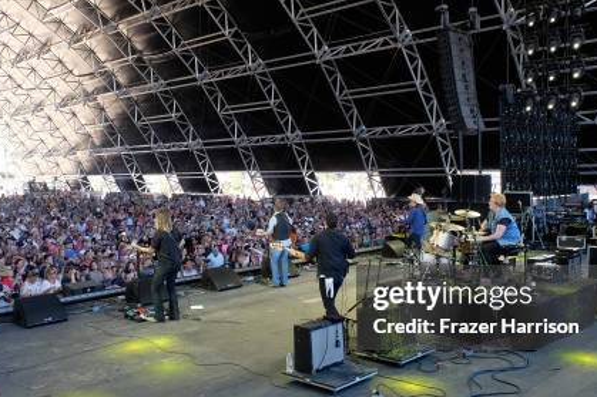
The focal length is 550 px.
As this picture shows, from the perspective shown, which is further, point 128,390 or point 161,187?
point 161,187

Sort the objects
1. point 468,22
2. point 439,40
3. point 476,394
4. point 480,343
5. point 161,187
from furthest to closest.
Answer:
point 161,187 → point 468,22 → point 439,40 → point 480,343 → point 476,394

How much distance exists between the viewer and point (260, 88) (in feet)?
89.0

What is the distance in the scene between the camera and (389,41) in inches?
843

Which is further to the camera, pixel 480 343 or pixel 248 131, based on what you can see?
pixel 248 131

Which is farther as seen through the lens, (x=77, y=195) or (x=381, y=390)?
(x=77, y=195)

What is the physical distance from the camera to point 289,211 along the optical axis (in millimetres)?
21668

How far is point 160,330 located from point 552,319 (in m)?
5.45

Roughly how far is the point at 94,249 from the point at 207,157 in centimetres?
1892

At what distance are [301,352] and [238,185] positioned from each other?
27.5 metres

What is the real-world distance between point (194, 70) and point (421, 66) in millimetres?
12014

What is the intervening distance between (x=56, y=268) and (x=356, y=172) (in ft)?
58.6

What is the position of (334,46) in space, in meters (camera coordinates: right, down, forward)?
(1.49, -6.43, 23.36)

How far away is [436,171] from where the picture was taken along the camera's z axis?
940 inches

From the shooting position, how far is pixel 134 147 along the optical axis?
35.5m

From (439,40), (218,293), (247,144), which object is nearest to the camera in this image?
(218,293)

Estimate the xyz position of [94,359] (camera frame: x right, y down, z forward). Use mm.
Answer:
(-2574, 2034, 6777)

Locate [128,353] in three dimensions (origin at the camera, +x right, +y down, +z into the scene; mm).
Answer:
(-2207, 2021, 6998)

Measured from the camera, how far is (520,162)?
603 inches

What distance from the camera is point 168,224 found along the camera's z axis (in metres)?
8.48

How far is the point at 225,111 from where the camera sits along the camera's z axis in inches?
1124

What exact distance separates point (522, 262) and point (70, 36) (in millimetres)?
29988

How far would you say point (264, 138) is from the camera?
28.1 m
